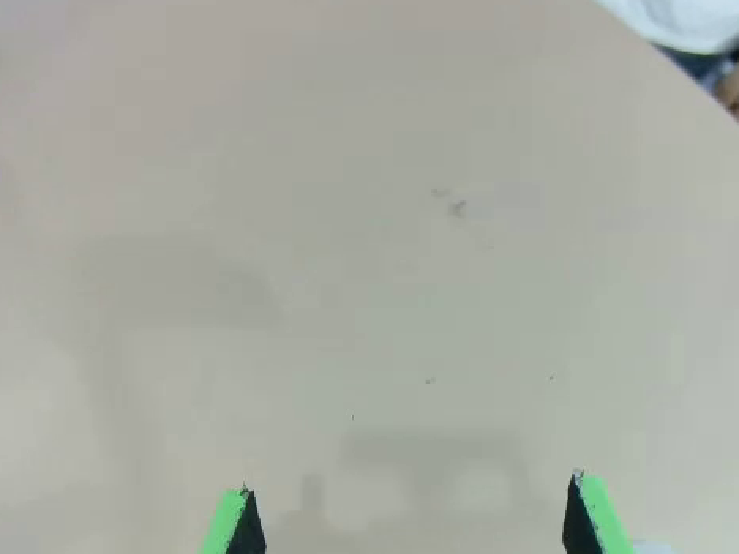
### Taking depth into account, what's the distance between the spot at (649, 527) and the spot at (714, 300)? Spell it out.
Thirteen centimetres

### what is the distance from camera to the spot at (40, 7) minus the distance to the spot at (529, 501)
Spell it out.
Four centimetres

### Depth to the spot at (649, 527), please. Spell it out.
Twenty-five centimetres

